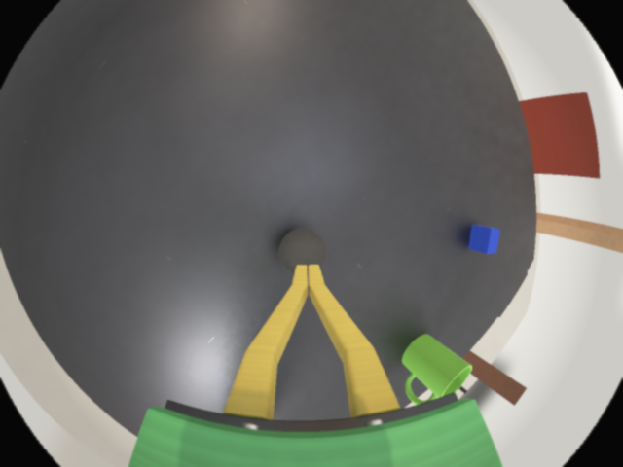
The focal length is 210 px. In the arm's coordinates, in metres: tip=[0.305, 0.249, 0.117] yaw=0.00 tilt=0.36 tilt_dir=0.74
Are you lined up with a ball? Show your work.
Ball: at (302, 249)
Spot straight below the gripper: (298, 259)
Offset right in the image: about 0.003 m
Offset up in the image: about 0.007 m
Image right, in the arm's axes = (cos(yaw), sin(yaw)) = (cos(0.00), sin(0.00)) = (1.000, 0.000)
Image up, in the arm's axes = (-sin(yaw), cos(yaw)) = (0.000, 1.000)
Move = offset right * image right + offset up * image up = 0.003 * (1.000, 0.000) + 0.007 * (0.000, 1.000) = (0.003, 0.007) m
Target = tip + move = (0.305, 0.249) + (0.003, 0.007) = (0.308, 0.256) m
Length of the move = sqrt(0.003^2 + 0.007^2) = 0.008 m
Lined up (within 0.02 m)? 0.008 < 0.02, so yes
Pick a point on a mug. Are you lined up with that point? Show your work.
Mug: at (434, 368)
Spot straight below the gripper: (298, 259)
Offset right in the image: about 0.178 m
Offset up in the image: about -0.177 m
Image right, in the arm's axes = (cos(yaw), sin(yaw)) = (cos(0.00), sin(0.00)) = (1.000, 0.000)
Image up, in the arm's axes = (-sin(yaw), cos(yaw)) = (0.000, 1.000)
Move = offset right * image right + offset up * image up = 0.178 * (1.000, 0.000) + (-0.177) * (0.000, 1.000) = (0.178, -0.177) m
Target = tip + move = (0.305, 0.249) + (0.178, -0.177) = (0.483, 0.072) m
Length of the move = sqrt(0.178^2 + (-0.177)^2) = 0.251 m
Lined up (within 0.02 m)? 0.251 >= 0.02, so no
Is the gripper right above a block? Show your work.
Block: at (484, 238)
Spot straight below the gripper: (298, 259)
Offset right in the image: about 0.289 m
Offset up in the image: about -0.009 m (measured parallel to the ground, though from here the point appears above the landing spot)
Image right, in the arm's axes = (cos(yaw), sin(yaw)) = (cos(0.00), sin(0.00)) = (1.000, 0.000)
Image up, in the arm's axes = (-sin(yaw), cos(yaw)) = (0.000, 1.000)
Move = offset right * image right + offset up * image up = 0.289 * (1.000, 0.000) + (-0.009) * (0.000, 1.000) = (0.289, -0.009) m
Target = tip + move = (0.305, 0.249) + (0.289, -0.009) = (0.594, 0.240) m
Length of the move = sqrt(0.289^2 + (-0.009)^2) = 0.289 m
Lined up (within 0.02 m)? 0.289 >= 0.02, so no
